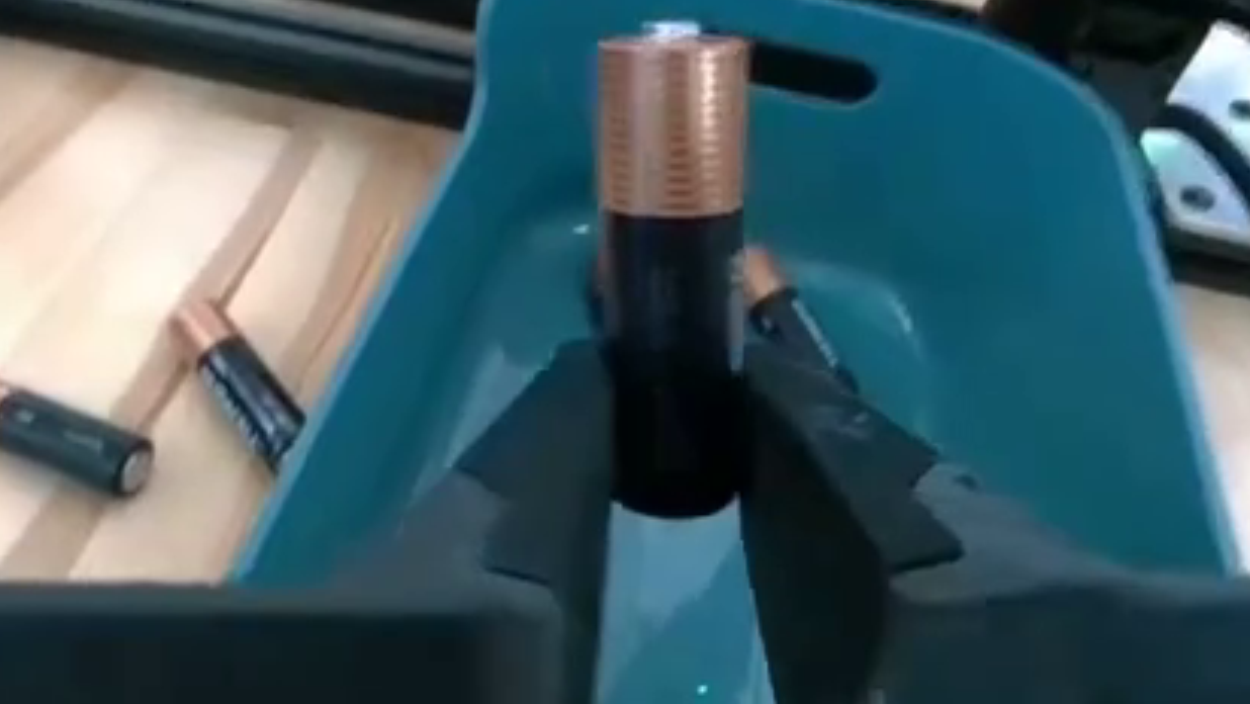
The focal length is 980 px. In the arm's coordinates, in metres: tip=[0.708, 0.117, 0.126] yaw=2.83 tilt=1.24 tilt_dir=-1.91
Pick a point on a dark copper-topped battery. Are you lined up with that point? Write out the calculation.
Dark copper-topped battery: pixel (675, 71)
Spot straight below the gripper: (660, 383)
Offset right in the picture: about -0.005 m
Offset up in the picture: about 0.005 m
Picture right, in the arm's axes = (cos(yaw), sin(yaw)) = (cos(2.83), sin(2.83)) = (-0.952, 0.307)
Picture up, in the arm's axes = (-sin(yaw), cos(yaw)) = (-0.307, -0.952)
Move = offset right * picture right + offset up * picture up = -0.005 * (-0.952, 0.307) + 0.005 * (-0.307, -0.952) = (0.003, -0.006) m
Target = tip + move = (0.708, 0.117) + (0.003, -0.006) = (0.711, 0.111) m
Distance to move = sqrt(0.003^2 + (-0.006)^2) = 0.007 m
Lined up (within 0.02 m)? 0.007 < 0.02, so yes
